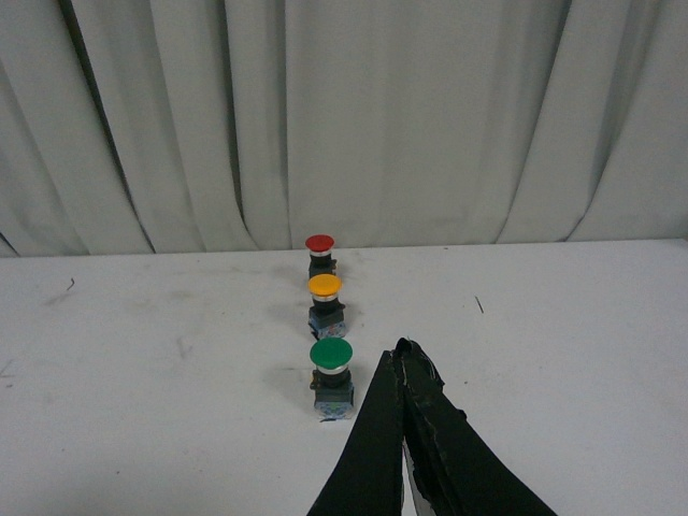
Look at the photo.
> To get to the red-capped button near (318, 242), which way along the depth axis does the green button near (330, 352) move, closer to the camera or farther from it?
Farther
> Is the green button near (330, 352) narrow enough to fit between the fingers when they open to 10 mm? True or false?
False
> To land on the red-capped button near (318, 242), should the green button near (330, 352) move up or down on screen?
Up
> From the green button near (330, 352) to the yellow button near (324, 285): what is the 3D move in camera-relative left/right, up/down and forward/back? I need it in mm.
Left by 10 mm; up by 54 mm; forward by 97 mm
